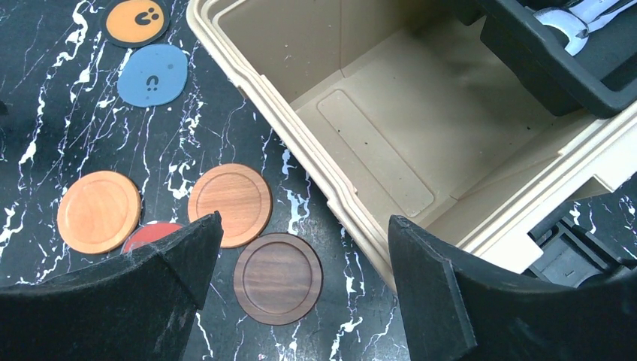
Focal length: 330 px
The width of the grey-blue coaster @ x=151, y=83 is 8.2 centimetres.
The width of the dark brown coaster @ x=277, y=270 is 8.8 centimetres.
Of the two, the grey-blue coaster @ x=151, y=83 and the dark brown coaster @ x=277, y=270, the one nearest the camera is the dark brown coaster.
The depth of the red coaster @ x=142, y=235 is 34.4 centimetres.
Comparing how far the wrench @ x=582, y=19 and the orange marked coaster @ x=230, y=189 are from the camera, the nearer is the wrench.
